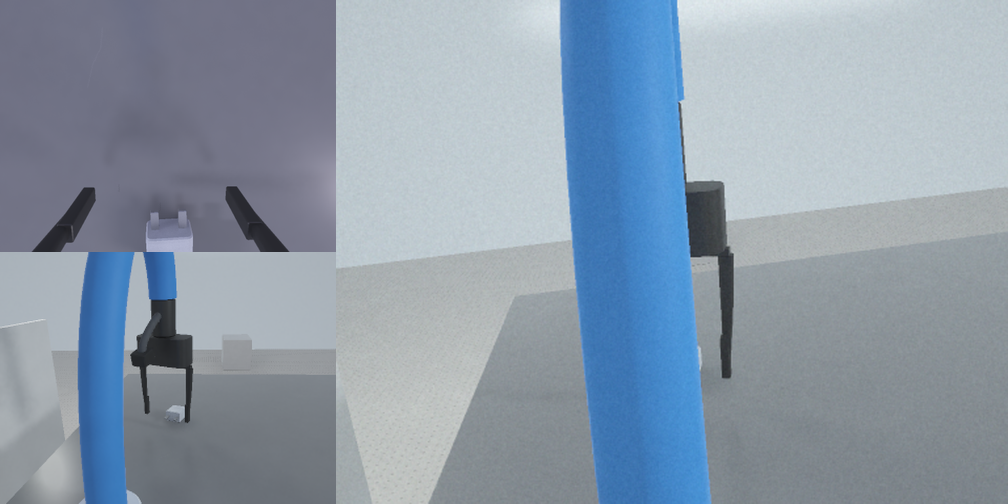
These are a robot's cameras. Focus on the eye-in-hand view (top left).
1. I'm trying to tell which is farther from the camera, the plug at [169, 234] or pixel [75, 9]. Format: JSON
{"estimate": "plug at [169, 234]"}
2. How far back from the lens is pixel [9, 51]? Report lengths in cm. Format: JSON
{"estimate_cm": 15.3}
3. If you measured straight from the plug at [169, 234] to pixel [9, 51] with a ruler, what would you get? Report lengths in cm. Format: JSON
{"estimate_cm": 17.6}
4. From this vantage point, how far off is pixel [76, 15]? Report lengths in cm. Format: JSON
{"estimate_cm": 15.0}
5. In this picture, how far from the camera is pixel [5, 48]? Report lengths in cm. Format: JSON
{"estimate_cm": 15.3}
